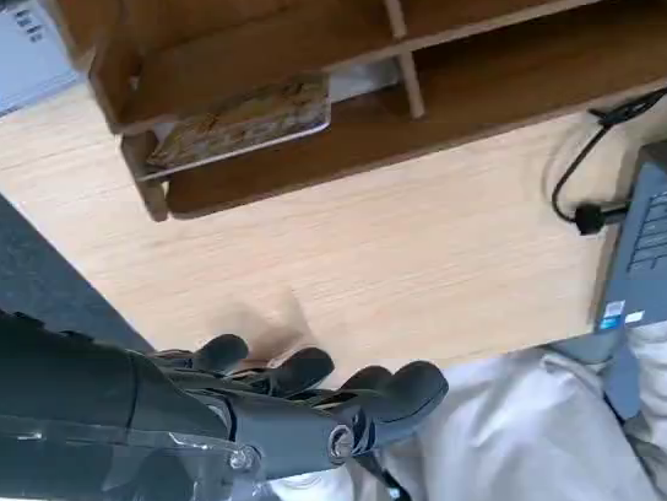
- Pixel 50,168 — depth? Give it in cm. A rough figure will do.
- approx. 34 cm
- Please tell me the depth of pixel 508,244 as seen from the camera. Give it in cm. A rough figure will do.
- approx. 48 cm
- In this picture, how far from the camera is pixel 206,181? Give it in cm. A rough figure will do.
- approx. 21 cm
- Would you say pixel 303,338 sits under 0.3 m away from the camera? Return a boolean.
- false
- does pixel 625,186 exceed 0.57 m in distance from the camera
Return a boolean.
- false
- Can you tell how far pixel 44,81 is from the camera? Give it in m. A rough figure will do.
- approx. 0.26 m
